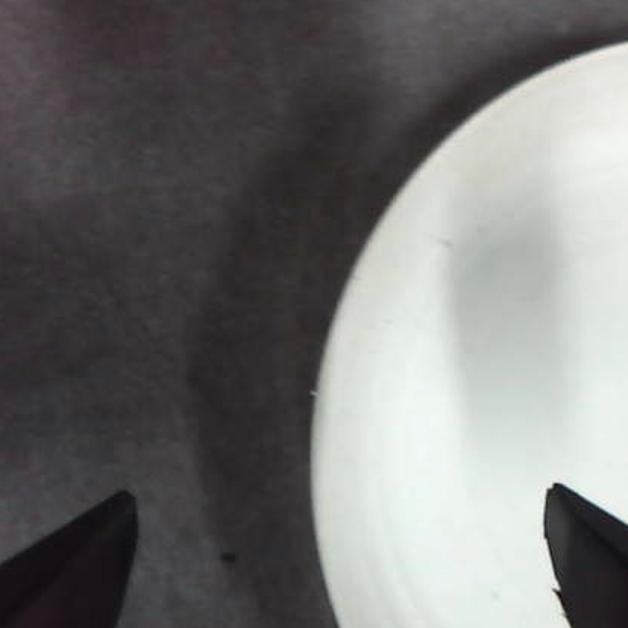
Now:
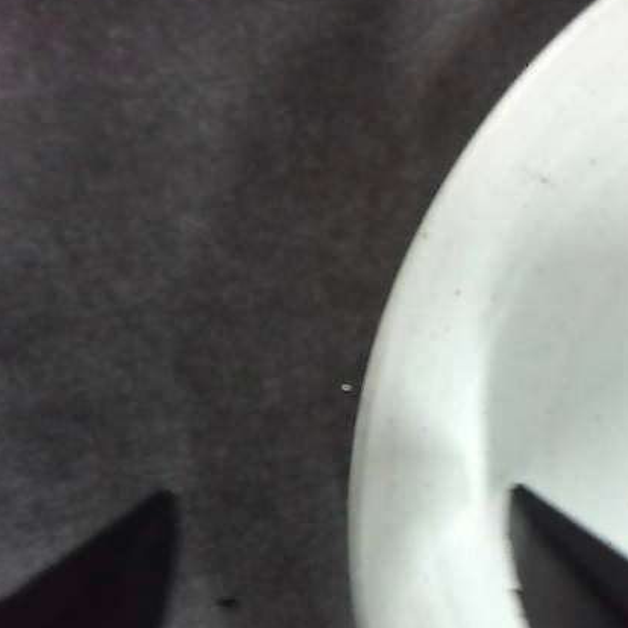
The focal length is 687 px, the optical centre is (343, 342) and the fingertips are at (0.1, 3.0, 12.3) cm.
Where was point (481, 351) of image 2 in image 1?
[410, 365]
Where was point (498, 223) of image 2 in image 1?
[414, 273]
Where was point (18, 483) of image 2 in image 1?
[76, 465]
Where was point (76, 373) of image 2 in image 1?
[119, 384]
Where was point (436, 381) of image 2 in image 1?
[375, 388]
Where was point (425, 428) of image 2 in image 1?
[369, 423]
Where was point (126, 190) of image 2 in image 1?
[157, 255]
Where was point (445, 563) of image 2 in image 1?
[390, 524]
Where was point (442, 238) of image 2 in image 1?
[371, 281]
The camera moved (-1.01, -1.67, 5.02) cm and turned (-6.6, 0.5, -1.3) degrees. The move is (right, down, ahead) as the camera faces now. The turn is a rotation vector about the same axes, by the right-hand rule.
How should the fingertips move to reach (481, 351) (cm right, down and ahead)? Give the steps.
Match in image 1: (410, 365)
Lens distortion: small
Corrected for the turn = (410, 365) rotated by (6.6, -0.5, 1.3) degrees = (404, 287)
Parallax in x = 404 - 481 = -77 px
Pixels from centre = 404 - 343 = 61 px
Depth = (focal length * move right - pixels from centre * move ahead) / parallax = (687 * (-1.01) - 61 * 5.02) / (-77) = (-693.87 - 306.22) / (-77) = -1000.09 / (-77) = 13.0 cm
Right of the camera = (x - centre x) * depth / focal length = (481 - 343) * 13.0 / 687 = 2.6 cm
Down from the camera = (y - centre y) * depth / focal length = (351 - 342) * 13.0 / 687 = 0.2 cm
From the fingertips = (right, down, depth) - fingertips = (2.6, 0.2, 13.0) - (0.1, 3.0, 12.3) = (2.5, -2.8, 0.7) cm
Between the fingers? no
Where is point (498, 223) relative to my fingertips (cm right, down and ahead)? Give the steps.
Match in image 1: (414, 273)
Lens distortion: small
Corrected for the turn = (414, 273) rotated by (6.6, -0.5, 1.3) degrees = (412, 193)
Parallax in x = 412 - 498 = -86 px
Pixels from centre = 412 - 343 = 69 px
Depth = (focal length * move right - pixels from centre * move ahead) / parallax = (687 * (-1.01) - 69 * 5.02) / (-86) = (-693.87 - 346.38) / (-86) = -1040.25 / (-86) = 12.1 cm
Right of the camera = (x - centre x) * depth / focal length = (498 - 343) * 12.1 / 687 = 2.7 cm
Down from the camera = (y - centre y) * depth / focal length = (223 - 342) * 12.1 / 687 = -2.1 cm
From the fingertips = (right, down, depth) - fingertips = (2.7, -2.1, 12.1) - (0.1, 3.0, 12.3) = (2.6, -5.1, -0.2) cm
Between the fingers? no
